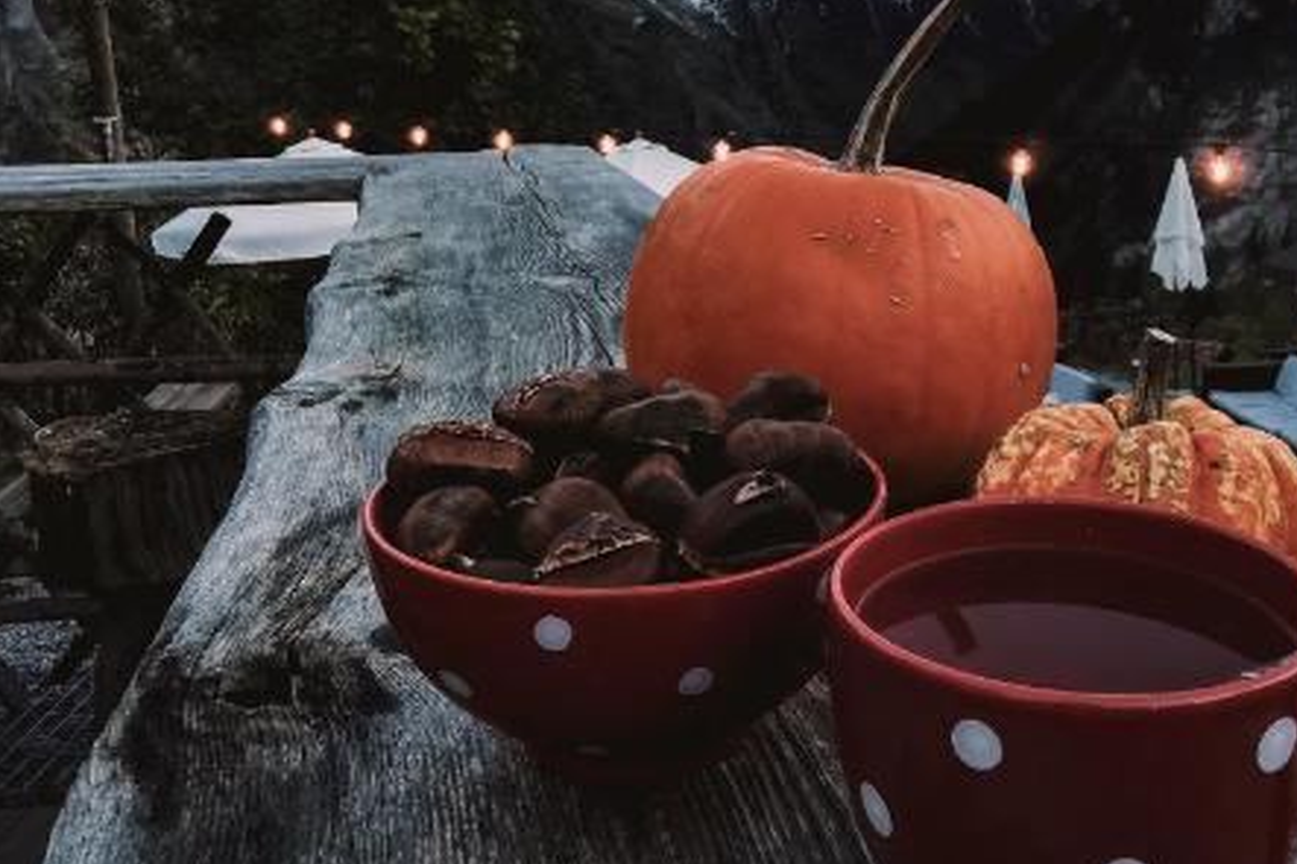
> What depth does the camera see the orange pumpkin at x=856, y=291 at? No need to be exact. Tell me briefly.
Depth: 46 centimetres.
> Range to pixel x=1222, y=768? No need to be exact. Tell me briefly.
Roughly 22 centimetres.
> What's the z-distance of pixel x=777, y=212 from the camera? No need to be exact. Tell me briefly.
47 centimetres or so.
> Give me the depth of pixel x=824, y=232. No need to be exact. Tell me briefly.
That's 47 centimetres.
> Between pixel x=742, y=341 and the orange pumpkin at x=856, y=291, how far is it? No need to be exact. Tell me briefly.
Just about 4 centimetres.
